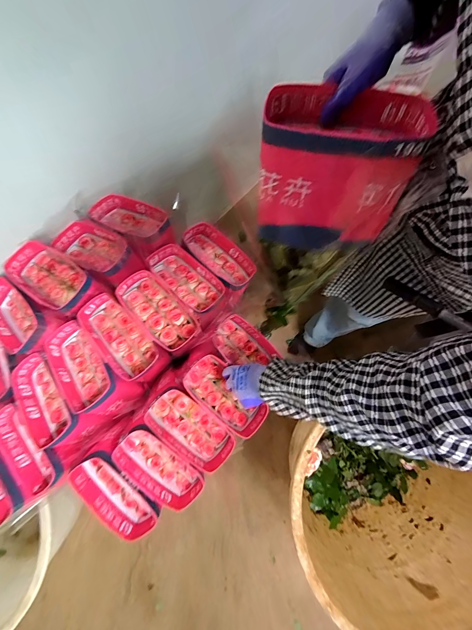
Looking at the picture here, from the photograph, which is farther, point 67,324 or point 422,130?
point 67,324

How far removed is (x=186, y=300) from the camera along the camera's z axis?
656 mm

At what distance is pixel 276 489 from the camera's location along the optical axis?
1160 mm

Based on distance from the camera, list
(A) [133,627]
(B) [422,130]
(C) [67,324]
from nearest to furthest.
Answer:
(B) [422,130]
(C) [67,324]
(A) [133,627]

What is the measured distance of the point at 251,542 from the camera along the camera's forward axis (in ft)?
3.575

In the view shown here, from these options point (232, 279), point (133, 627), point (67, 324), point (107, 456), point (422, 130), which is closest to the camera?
point (422, 130)

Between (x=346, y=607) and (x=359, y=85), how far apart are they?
1.093 meters

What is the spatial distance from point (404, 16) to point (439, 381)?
15.26 inches

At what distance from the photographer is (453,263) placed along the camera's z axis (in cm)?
40.4

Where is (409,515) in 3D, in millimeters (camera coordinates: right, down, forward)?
(660, 760, 1034)

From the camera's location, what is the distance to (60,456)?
567mm

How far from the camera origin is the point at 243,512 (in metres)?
1.110

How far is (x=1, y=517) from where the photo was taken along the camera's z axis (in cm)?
57.0

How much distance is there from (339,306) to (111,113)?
0.810 metres

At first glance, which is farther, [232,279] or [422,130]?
[232,279]

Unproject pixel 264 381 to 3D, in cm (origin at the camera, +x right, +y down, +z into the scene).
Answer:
(4.7, 11.0, 45.2)

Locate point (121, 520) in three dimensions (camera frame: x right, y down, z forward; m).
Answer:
(-0.242, 0.434, 0.576)

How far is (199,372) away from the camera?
1.988ft

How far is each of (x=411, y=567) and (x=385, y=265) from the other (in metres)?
0.999

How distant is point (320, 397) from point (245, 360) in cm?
29.2

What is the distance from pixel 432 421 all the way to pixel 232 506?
3.698 ft

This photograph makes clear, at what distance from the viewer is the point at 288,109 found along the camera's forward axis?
1.202ft
